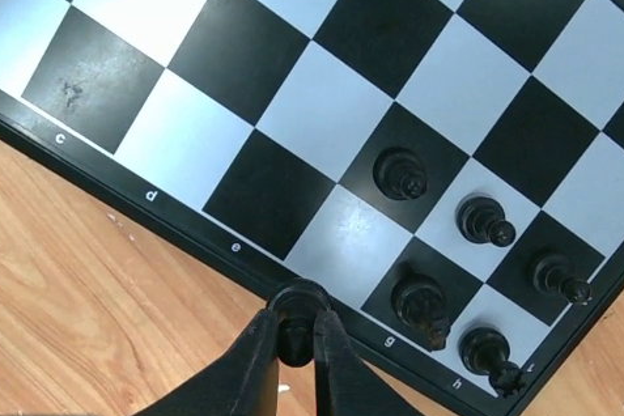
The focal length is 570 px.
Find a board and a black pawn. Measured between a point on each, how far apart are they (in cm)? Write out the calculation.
Board: pixel (212, 71), depth ≈ 17.0 cm
Black pawn: pixel (485, 226), depth ≈ 17.8 cm
Gap across the image ≈ 9.7 cm
Depth gap = 17.8 − 17.0 = 0.8 cm
Straight-line distance = √(gap across the image² + depth gap²) = √(9.7² + 0.8²) = 9.7 cm
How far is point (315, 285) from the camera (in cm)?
17.2
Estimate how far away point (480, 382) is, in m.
0.207
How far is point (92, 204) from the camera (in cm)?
19.5
